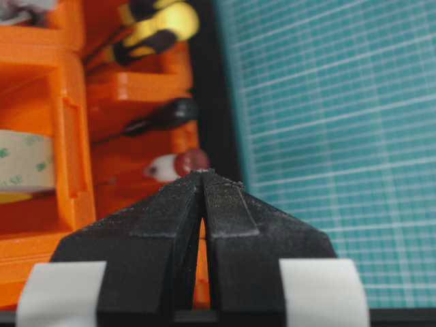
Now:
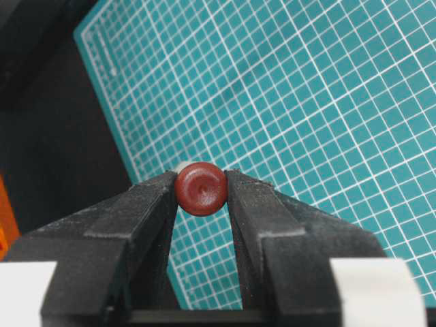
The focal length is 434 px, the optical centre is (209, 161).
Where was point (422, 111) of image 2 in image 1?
out of view
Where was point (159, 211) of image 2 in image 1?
on the gripper
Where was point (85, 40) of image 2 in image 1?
out of view
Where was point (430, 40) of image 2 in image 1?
out of view
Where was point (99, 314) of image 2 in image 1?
on the gripper
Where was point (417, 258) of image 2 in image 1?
out of view
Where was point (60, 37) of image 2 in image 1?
out of view
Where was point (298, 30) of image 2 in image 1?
out of view
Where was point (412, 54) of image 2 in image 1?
out of view
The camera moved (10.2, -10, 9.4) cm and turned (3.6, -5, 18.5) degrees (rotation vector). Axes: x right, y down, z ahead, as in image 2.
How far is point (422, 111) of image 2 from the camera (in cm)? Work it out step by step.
Same point in image 1: out of view, so can't triangulate
Depth ~ 23.3 cm
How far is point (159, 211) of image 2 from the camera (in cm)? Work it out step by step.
Same point in image 1: it moves with the camera, so can't triangulate
Depth ~ 11.0 cm
